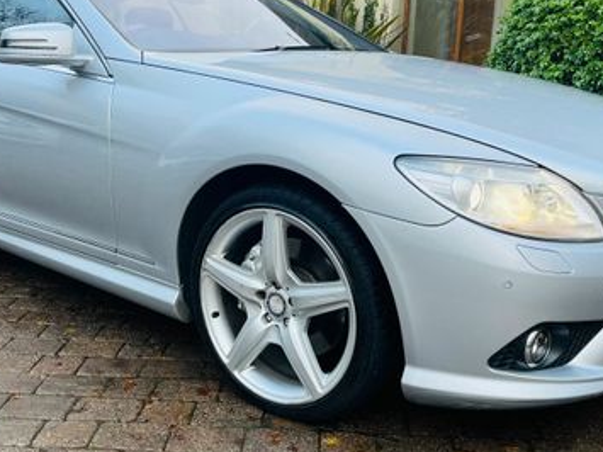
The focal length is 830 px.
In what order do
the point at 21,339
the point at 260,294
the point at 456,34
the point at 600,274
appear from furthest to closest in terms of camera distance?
the point at 456,34 → the point at 21,339 → the point at 260,294 → the point at 600,274

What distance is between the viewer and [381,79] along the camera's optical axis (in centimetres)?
296

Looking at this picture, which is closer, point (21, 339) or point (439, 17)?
point (21, 339)

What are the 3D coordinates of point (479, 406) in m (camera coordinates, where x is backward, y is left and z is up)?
(-2.36, -0.50, -0.50)

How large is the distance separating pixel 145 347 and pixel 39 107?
1035 millimetres

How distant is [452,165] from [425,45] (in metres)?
9.97

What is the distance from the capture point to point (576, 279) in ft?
7.40

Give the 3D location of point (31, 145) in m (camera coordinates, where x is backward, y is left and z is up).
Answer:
(-3.21, 1.07, 0.32)

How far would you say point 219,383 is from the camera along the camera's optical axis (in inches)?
119

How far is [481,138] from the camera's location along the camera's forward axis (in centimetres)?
239

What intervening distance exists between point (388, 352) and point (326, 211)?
17.7 inches

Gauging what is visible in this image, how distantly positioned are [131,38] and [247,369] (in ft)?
4.37

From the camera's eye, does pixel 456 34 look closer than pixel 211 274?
No

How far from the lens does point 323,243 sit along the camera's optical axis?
2.49 metres

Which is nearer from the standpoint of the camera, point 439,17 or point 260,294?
point 260,294

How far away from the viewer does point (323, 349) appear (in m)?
2.72

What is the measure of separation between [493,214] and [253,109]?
2.82 feet

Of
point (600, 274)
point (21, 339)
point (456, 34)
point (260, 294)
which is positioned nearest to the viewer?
point (600, 274)

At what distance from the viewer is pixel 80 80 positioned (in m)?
3.08

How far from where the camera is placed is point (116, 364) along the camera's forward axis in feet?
10.3

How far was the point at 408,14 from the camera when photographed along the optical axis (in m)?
11.9

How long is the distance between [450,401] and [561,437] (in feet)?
1.85

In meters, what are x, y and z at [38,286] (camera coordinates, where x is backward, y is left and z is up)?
(-3.93, 1.26, -0.29)
